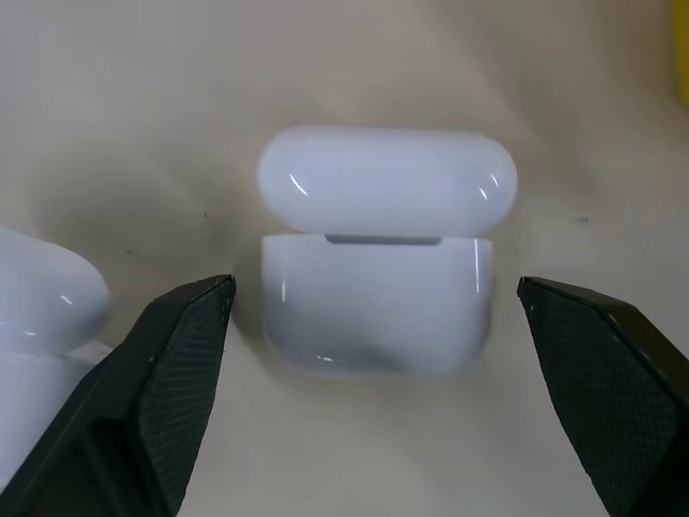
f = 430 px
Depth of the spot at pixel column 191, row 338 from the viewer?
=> I'd estimate 72 mm.
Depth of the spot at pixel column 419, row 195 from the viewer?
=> I'd estimate 78 mm.
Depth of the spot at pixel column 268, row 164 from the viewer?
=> I'd estimate 80 mm.
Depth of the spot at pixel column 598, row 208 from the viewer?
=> I'd estimate 105 mm.
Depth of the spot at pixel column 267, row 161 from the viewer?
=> I'd estimate 80 mm.
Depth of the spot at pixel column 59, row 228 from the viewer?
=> I'd estimate 101 mm.
